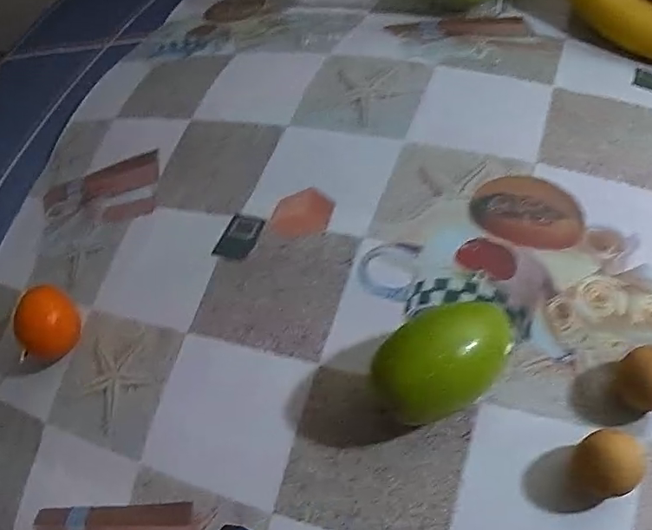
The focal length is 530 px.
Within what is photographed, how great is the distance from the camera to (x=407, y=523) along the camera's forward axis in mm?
173

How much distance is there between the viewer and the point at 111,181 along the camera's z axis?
308 mm

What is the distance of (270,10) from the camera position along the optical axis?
1.231 ft

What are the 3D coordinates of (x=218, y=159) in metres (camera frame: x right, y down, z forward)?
(-0.062, -0.059, 0.290)

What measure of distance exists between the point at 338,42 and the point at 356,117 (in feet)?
0.25

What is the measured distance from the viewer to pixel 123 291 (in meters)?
0.26

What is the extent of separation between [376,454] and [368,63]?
0.735 ft

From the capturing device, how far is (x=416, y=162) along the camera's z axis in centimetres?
25.7

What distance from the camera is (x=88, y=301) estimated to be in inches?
10.45

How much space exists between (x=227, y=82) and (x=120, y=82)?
0.322 ft

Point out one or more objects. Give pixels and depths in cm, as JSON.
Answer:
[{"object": "lone tangerine", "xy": [47, 323], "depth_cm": 23.0}, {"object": "green mango", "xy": [441, 361], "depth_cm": 16.8}]

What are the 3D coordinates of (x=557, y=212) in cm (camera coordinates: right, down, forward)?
(10.3, -2.6, 22.6)

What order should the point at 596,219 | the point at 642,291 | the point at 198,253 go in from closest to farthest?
the point at 642,291
the point at 596,219
the point at 198,253

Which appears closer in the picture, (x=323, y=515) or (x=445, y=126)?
(x=323, y=515)

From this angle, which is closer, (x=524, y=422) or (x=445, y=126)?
(x=524, y=422)

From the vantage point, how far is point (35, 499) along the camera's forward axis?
215 millimetres

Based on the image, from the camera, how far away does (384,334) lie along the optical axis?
0.21 metres

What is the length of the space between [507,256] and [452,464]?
9.3cm
